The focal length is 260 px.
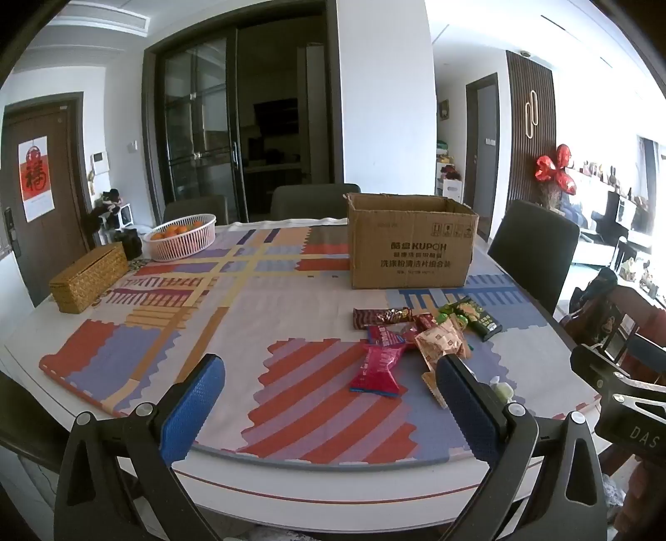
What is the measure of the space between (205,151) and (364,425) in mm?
2002

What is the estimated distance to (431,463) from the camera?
0.186m

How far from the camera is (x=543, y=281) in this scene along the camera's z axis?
0.637 meters

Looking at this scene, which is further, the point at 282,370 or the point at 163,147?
the point at 163,147

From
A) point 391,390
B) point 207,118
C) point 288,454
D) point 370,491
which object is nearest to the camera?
point 370,491

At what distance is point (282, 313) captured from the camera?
16.39 inches

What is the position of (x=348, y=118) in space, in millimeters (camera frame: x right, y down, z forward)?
(113, -997, 1317)

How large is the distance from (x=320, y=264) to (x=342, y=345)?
262mm

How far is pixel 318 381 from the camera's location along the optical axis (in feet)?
0.961

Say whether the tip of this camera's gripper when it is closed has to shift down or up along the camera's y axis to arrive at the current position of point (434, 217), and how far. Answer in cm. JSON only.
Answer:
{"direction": "up", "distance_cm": 14.3}

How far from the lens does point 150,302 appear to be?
451 millimetres

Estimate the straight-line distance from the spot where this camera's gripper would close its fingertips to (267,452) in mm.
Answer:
164

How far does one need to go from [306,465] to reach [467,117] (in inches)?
157.78

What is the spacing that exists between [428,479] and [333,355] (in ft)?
0.656

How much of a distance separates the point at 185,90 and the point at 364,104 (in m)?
1.365

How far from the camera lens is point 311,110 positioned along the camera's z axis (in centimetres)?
146.3

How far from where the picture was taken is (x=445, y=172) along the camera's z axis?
3.331m

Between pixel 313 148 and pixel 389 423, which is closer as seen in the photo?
pixel 389 423

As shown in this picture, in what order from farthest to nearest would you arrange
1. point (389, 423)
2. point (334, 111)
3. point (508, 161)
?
1. point (508, 161)
2. point (334, 111)
3. point (389, 423)

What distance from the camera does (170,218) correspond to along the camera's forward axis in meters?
0.969

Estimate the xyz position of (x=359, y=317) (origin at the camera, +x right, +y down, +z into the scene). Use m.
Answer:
(0.046, 0.053, 0.388)

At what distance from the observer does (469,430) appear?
0.222ft

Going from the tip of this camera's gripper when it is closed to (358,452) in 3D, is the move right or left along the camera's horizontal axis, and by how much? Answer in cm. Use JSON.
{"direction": "right", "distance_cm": 2.7}

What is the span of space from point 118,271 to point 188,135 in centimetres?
151.1

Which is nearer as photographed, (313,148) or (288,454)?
(288,454)

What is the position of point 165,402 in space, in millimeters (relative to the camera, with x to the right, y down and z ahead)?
(-54, 40, 65)

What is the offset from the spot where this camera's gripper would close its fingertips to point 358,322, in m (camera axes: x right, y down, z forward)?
(0.043, 0.024, 0.250)
